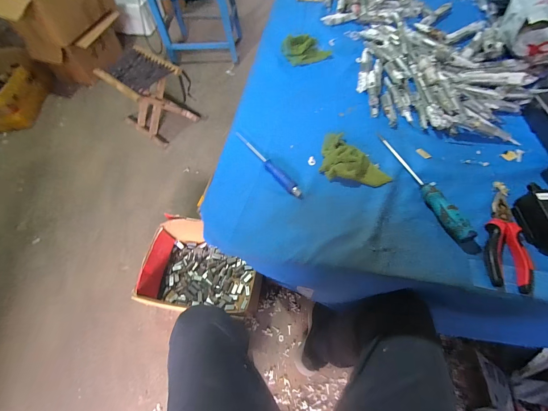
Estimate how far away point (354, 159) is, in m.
0.441
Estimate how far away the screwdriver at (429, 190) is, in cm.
43.9
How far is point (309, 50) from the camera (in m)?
0.601
